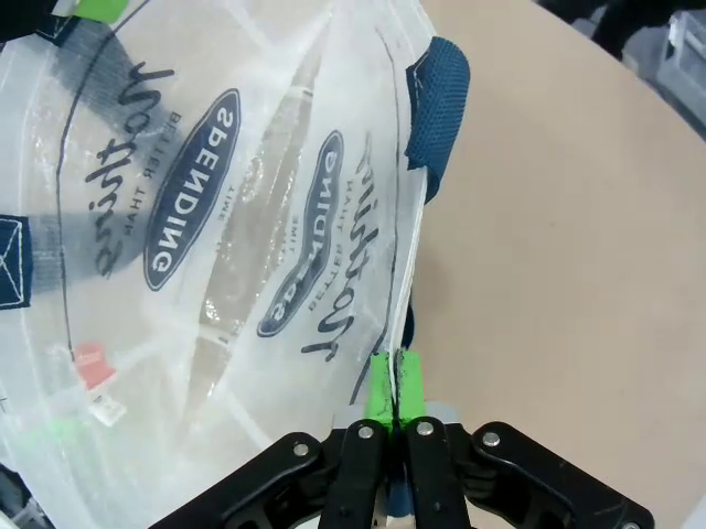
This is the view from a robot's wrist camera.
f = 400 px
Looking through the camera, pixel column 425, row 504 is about 3 inches away.
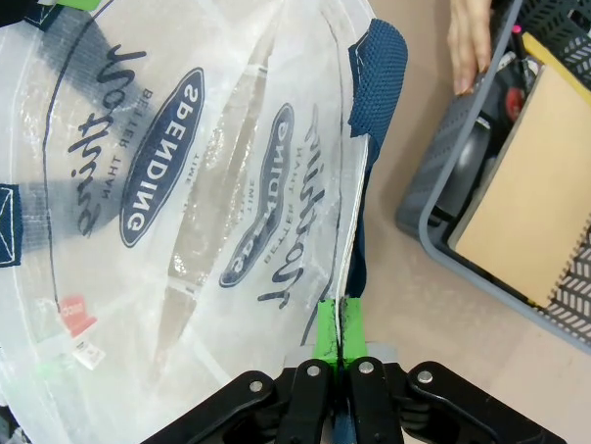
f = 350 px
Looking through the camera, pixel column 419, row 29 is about 14 inches away.
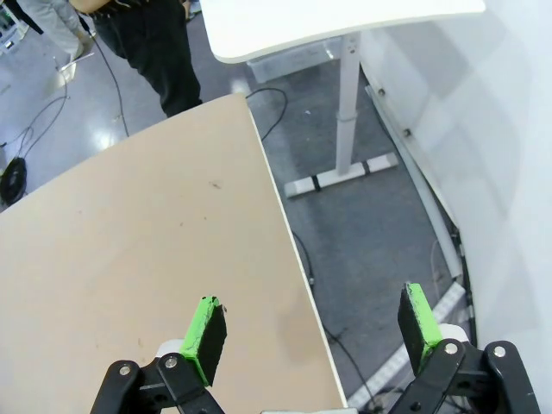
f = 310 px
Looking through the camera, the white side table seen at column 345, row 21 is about 16 inches away.
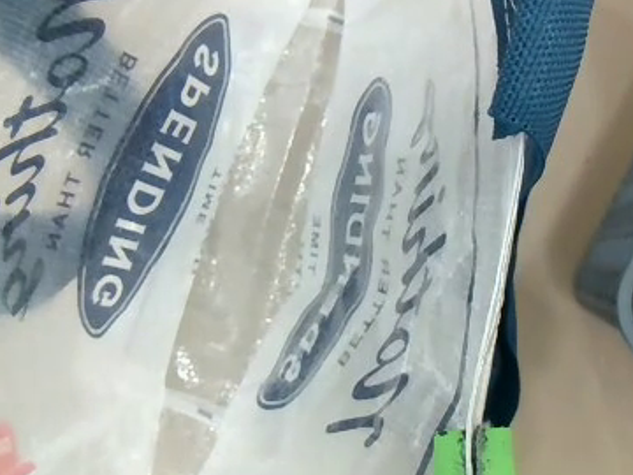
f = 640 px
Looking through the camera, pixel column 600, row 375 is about 13 inches away.
